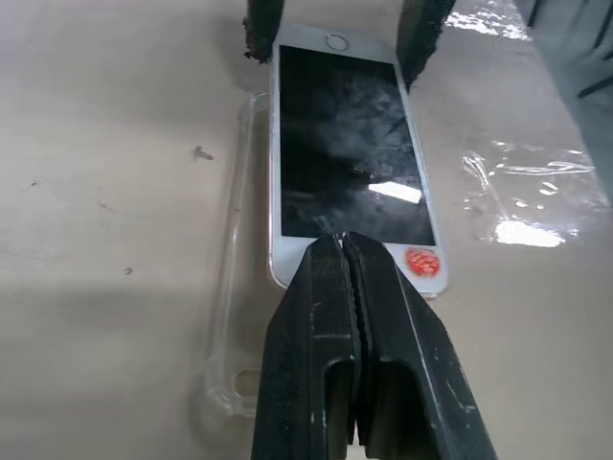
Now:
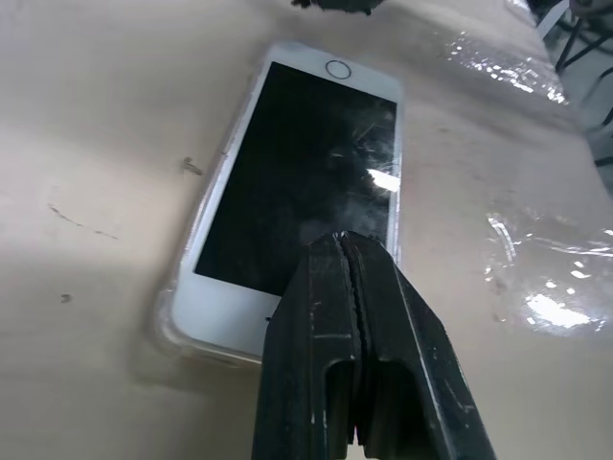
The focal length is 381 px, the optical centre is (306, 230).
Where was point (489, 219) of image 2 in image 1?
[463, 157]
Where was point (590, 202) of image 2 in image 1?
[555, 128]
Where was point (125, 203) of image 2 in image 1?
[157, 191]
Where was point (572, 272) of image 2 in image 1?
[541, 191]
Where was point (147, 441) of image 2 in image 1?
[213, 362]
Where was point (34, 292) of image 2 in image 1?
[105, 269]
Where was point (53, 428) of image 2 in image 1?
[145, 360]
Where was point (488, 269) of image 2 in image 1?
[466, 200]
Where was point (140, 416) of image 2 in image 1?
[205, 346]
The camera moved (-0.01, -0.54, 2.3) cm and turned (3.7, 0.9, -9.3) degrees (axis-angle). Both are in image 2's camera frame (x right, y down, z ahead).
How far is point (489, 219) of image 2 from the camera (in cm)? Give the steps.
In image 1: (463, 157)
Lens distortion: small
Corrected for the turn = (463, 157) rotated by (-3.7, -0.9, 9.3) degrees = (462, 208)
Disparity in x = 462 - 489 = -27 px
Pixels from centre = 462 - 306 = 156 px
Depth = (focal length * move right - pixels from centre * move ahead) / disparity = (381 * (-0.01) - 156 * 2.3) / (-27) = (-3.81 - 358.8) / (-27) = -362.61 / (-27) = 13.4 cm
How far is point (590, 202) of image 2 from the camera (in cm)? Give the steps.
In image 1: (555, 128)
Lens distortion: small
Corrected for the turn = (555, 128) rotated by (-3.7, -0.9, 9.3) degrees = (555, 195)
Disparity in x = 555 - 590 = -35 px
Pixels from centre = 555 - 306 = 249 px
Depth = (focal length * move right - pixels from centre * move ahead) / disparity = (381 * (-0.01) - 249 * 2.3) / (-35) = (-3.81 - 572.7) / (-35) = -576.51 / (-35) = 16.5 cm
